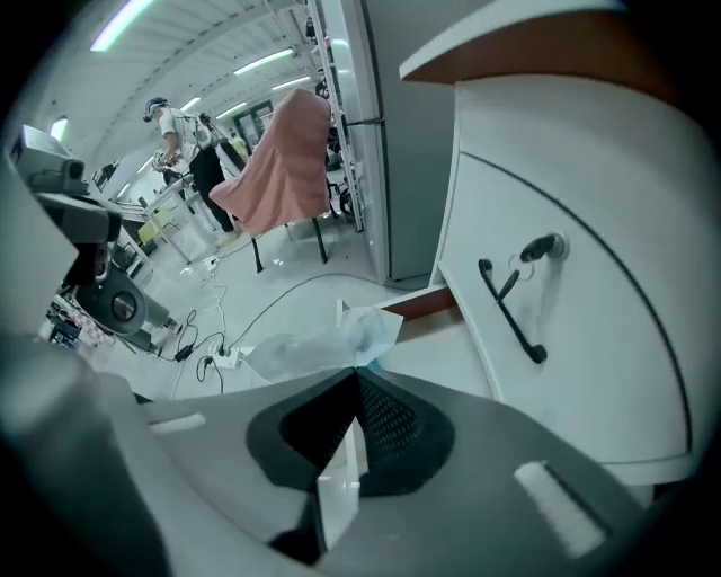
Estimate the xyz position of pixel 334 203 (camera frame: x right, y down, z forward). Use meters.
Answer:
(-0.264, -0.878, 1.675)

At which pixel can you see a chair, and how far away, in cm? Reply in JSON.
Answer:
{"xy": [282, 158], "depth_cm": 60.8}

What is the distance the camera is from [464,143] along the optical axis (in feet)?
0.45

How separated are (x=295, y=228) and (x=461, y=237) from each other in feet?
5.10

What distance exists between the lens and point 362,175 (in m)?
0.60

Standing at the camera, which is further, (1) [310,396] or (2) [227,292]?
(2) [227,292]

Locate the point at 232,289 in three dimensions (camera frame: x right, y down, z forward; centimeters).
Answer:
(-93.2, 1.7, 108.6)

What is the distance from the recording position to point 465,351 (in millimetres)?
335

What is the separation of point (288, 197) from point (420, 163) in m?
0.65

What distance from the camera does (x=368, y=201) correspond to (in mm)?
596

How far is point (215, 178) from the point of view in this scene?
1106 mm

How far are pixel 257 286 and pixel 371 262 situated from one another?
77.7cm

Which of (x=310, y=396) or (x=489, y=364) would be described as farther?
(x=489, y=364)

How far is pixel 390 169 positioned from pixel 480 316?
0.48 m

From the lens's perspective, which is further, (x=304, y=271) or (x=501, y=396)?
(x=304, y=271)

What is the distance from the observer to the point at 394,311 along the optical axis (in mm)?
376

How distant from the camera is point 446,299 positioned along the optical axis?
365 millimetres

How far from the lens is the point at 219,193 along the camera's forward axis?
2.244ft

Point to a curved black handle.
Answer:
(518,333)
